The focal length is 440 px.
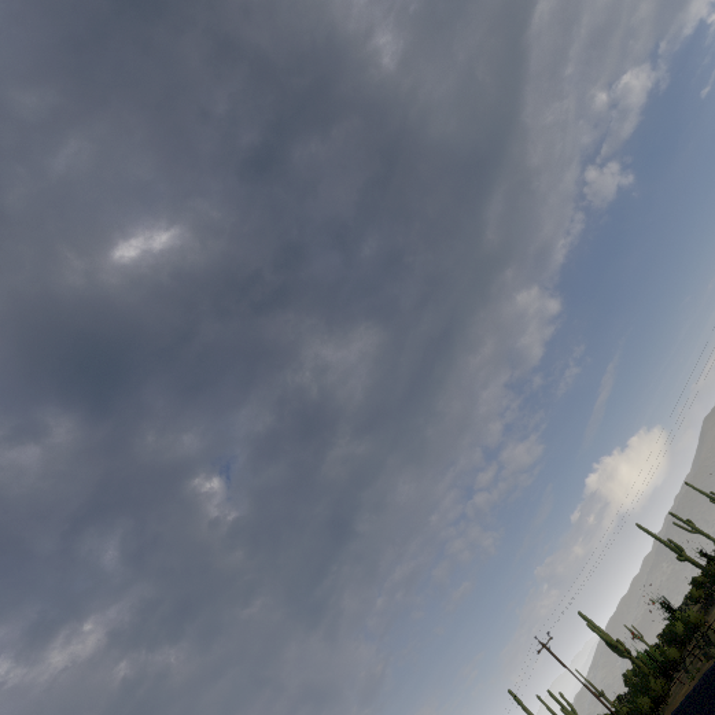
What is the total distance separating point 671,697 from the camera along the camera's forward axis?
105ft

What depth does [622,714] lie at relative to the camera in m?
44.5

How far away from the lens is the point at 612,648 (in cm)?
5130

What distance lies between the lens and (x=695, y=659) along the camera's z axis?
31.9m
